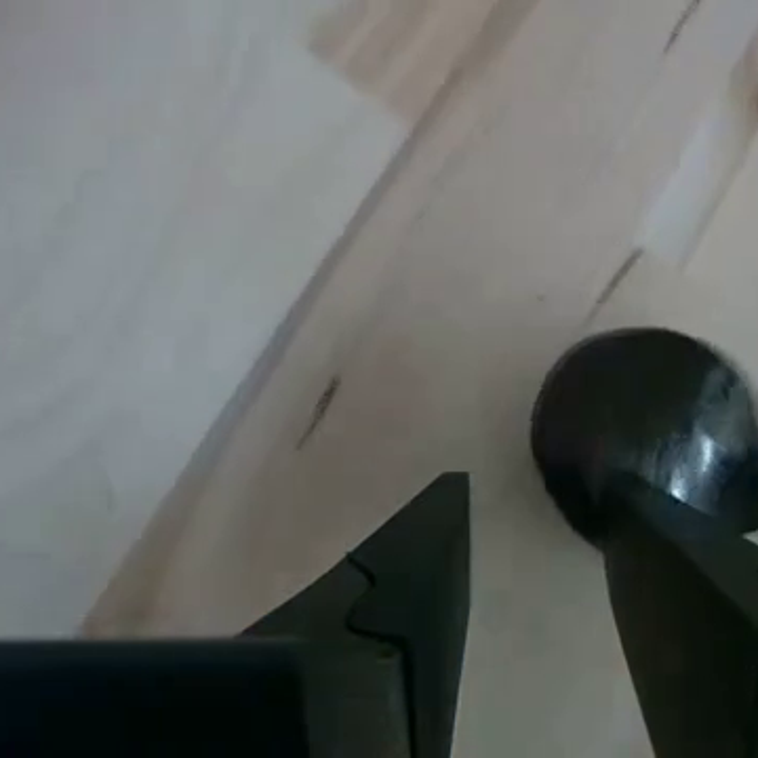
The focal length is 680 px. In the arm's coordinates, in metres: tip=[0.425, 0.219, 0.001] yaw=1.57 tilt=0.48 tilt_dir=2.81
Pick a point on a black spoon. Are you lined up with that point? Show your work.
Black spoon: pixel (647, 422)
Where the gripper would land: (534, 501)
Offset right in the picture ≈ 0.017 m
Offset up in the picture ≈ 0.014 m
Picture right, in the arm's axes = (cos(yaw), sin(yaw)) = (cos(1.57), sin(1.57)) = (0.001, 1.000)
Picture up, in the arm's axes = (-sin(yaw), cos(yaw)) = (-1.000, 0.001)
Move = offset right × picture right + offset up × picture up = 0.017 × (0.001, 1.000) + 0.014 × (-1.000, 0.001) = (-0.014, 0.017) m
New position = tip + move = (0.425, 0.219) + (-0.014, 0.017) = (0.411, 0.236) m
Length of the move = √((-0.014)² + 0.017²) = 0.022 m
Lined up (within 0.02 m)? 0.022 ≥ 0.02, so no
